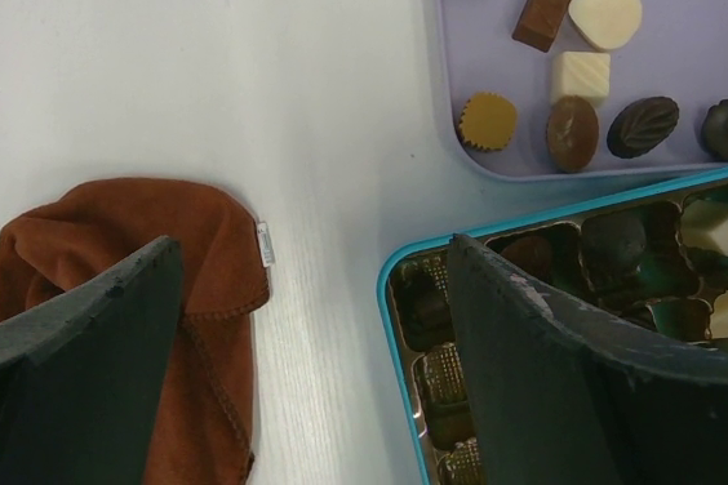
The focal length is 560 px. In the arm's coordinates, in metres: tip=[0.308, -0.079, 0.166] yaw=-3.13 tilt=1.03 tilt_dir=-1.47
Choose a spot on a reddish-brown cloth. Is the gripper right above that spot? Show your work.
Reddish-brown cloth: pixel (72, 236)
Where the gripper would land: (357, 251)
Gap right in the picture ≈ -0.146 m
Gap up in the picture ≈ 0.009 m
Picture right, in the arm's axes = (cos(yaw), sin(yaw)) = (cos(-3.13), sin(-3.13)) = (-1.000, -0.012)
Picture up, in the arm's axes = (-sin(yaw), cos(yaw)) = (0.012, -1.000)
Move = gap right × picture right + gap up × picture up = -0.146 × (-1.000, -0.012) + 0.009 × (0.012, -1.000) = (0.146, -0.007) m
New position = tip + move = (0.308, -0.079) + (0.146, -0.007) = (0.454, -0.086) m
Distance to move = √(0.146² + (-0.007)²) = 0.146 m
Lined up (within 0.02 m)? 0.146 ≥ 0.02, so no
